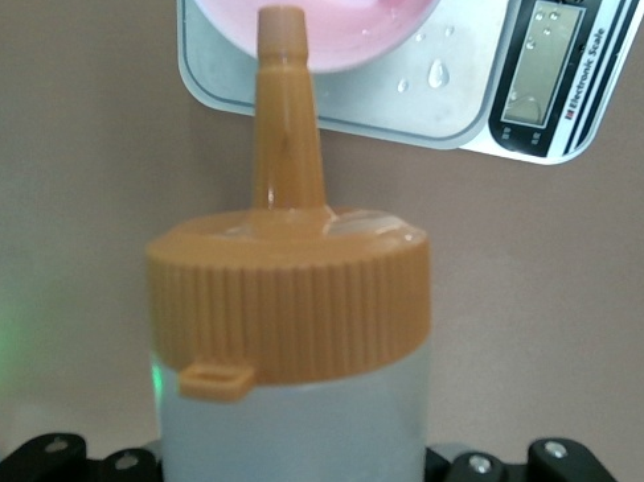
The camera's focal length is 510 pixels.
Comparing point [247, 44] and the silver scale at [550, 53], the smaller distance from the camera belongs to point [247, 44].
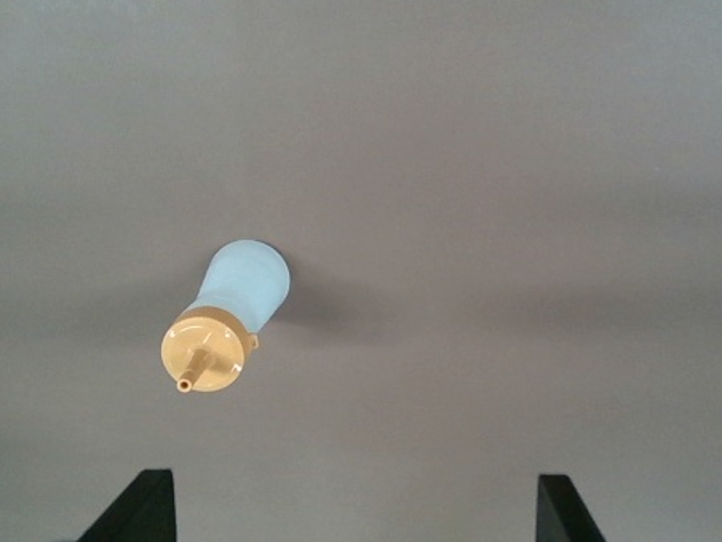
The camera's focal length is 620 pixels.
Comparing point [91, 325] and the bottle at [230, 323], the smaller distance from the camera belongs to the bottle at [230, 323].
